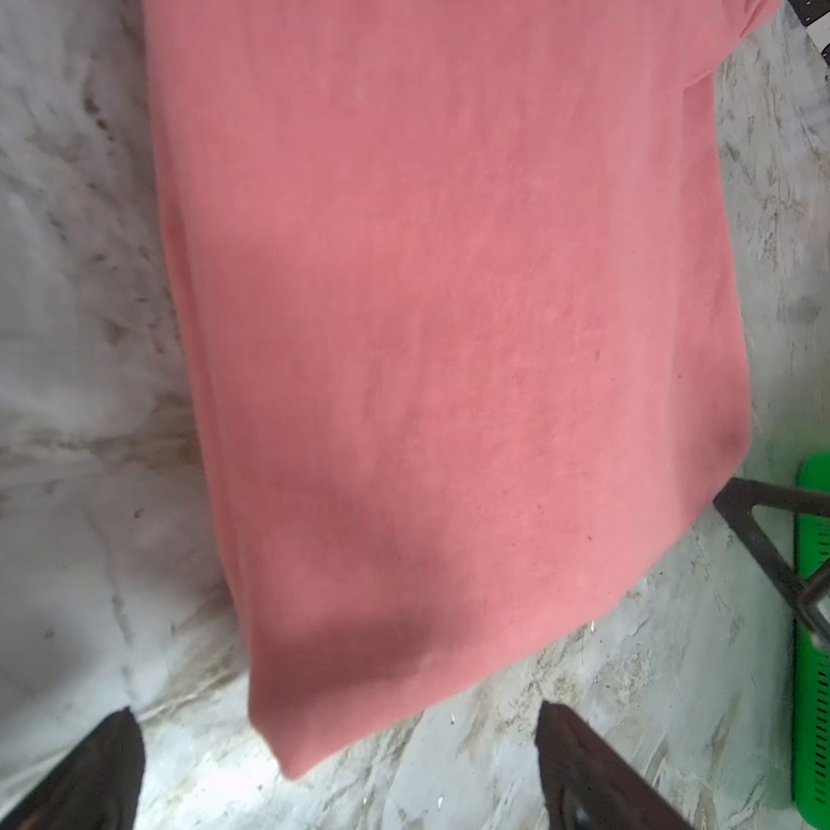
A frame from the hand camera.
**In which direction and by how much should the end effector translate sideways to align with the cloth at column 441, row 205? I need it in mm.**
Right: 24 mm

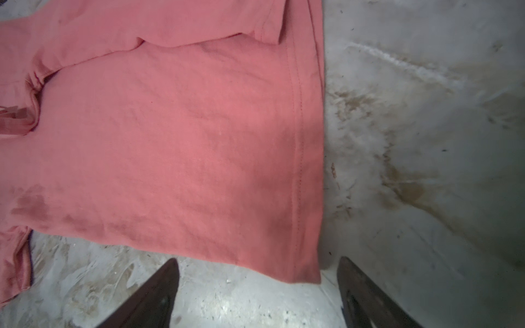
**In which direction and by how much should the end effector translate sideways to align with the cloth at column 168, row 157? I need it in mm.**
Left: 83 mm

